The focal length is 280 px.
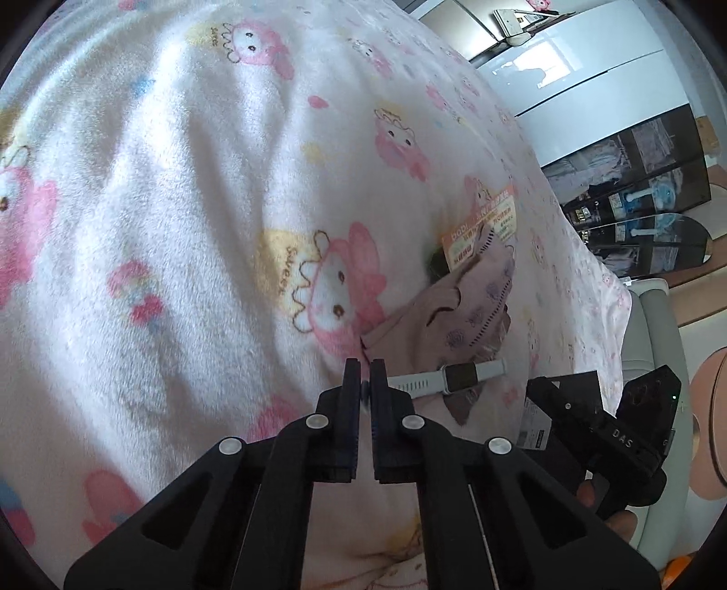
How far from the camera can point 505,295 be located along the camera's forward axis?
0.230 metres

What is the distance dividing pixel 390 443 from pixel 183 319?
0.087m

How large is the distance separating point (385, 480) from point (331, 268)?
0.363 feet

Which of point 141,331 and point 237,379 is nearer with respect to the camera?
point 141,331

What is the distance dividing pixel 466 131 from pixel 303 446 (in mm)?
466

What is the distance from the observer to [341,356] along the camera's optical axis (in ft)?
0.477

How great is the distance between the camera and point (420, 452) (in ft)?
0.214

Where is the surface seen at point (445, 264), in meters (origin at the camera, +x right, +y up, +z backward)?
(0.066, 0.025, -0.214)

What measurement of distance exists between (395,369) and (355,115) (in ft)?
0.623

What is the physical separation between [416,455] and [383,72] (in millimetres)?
360

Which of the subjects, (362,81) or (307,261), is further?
(362,81)

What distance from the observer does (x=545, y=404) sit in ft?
0.606

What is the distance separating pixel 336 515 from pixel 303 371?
0.272ft

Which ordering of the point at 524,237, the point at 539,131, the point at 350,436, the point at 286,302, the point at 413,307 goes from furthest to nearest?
the point at 539,131 → the point at 524,237 → the point at 413,307 → the point at 286,302 → the point at 350,436

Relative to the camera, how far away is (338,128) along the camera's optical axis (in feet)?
0.562

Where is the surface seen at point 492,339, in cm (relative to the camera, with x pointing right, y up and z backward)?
(12.7, -4.1, -24.9)

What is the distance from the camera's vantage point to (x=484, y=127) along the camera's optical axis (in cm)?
46.0

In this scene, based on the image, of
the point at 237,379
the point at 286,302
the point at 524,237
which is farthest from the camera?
the point at 524,237

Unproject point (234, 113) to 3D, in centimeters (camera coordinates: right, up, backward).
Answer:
(-7.0, 10.2, -11.9)

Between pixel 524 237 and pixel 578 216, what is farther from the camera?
pixel 578 216

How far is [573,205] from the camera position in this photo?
153.2cm

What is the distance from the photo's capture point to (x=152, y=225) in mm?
87

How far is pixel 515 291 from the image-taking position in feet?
1.072
